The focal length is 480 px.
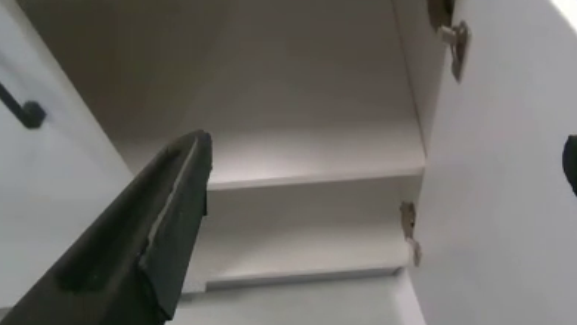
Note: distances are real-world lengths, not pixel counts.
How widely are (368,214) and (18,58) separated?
608 millimetres

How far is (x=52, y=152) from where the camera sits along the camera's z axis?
59.3 centimetres

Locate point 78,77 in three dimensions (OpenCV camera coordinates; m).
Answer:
(-0.310, -0.128, 0.769)

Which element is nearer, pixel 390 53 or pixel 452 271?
pixel 452 271

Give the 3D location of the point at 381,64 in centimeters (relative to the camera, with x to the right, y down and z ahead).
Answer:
(14.6, -15.3, 73.1)

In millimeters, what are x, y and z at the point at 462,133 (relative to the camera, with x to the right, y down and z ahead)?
(180, -30, 476)

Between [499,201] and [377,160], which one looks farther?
[377,160]

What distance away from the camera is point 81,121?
542 millimetres

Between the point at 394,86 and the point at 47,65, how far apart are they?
44.2cm

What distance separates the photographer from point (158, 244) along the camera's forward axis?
0.306 ft

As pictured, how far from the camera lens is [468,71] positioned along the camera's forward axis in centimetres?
42.5

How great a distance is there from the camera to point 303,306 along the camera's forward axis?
934 mm

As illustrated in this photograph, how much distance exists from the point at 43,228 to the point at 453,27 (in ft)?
2.103

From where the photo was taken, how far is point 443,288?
66.5 centimetres

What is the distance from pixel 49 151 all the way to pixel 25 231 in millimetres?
235

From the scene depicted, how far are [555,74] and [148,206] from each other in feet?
0.925

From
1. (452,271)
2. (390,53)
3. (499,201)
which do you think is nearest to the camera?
(499,201)

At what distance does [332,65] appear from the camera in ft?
2.429

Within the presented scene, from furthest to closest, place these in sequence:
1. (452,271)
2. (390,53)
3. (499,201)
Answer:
(390,53) > (452,271) > (499,201)

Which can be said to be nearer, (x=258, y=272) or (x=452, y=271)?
(x=452, y=271)

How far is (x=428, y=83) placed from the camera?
57.3 cm

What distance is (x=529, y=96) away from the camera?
0.326 metres

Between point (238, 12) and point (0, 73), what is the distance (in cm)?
42.2
